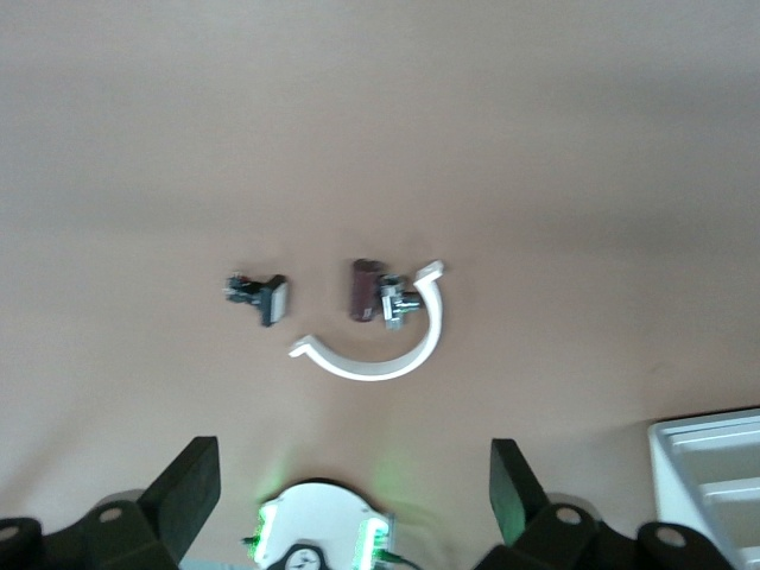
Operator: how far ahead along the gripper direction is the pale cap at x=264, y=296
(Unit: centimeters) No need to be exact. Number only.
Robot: 32
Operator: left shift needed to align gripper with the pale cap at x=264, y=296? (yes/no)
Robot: Yes
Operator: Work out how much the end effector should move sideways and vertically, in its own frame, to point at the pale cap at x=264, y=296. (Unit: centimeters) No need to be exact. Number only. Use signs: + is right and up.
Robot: (-11, 3)
